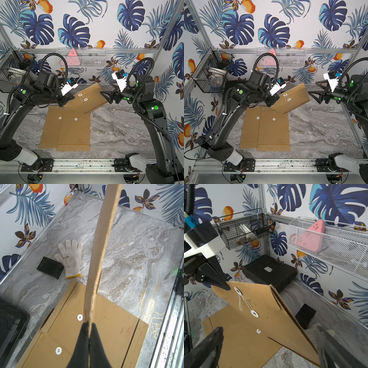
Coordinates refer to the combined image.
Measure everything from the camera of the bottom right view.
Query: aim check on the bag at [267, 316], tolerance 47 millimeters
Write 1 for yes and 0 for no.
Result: 0
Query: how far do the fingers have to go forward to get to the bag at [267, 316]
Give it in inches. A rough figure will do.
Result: 3 inches
